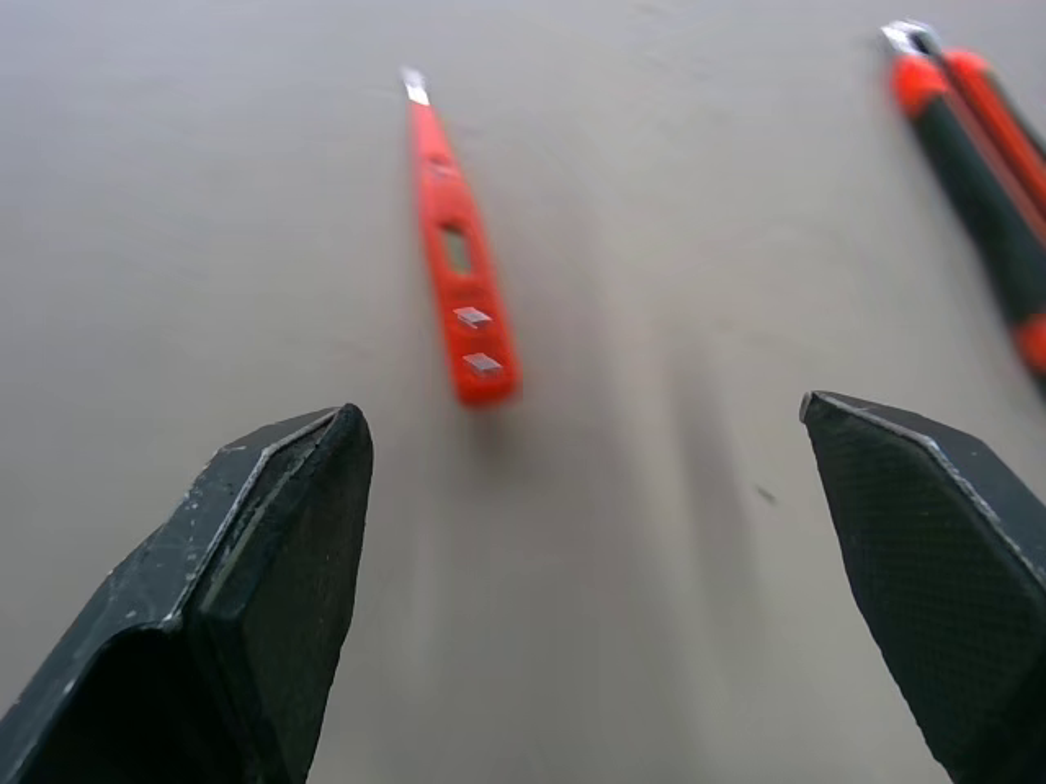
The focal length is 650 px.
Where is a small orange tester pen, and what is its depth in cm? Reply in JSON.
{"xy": [478, 338], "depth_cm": 15.8}
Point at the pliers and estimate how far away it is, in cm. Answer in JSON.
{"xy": [986, 154], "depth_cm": 19.8}
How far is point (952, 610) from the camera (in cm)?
6.6
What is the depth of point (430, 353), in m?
0.159
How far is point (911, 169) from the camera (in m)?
0.198
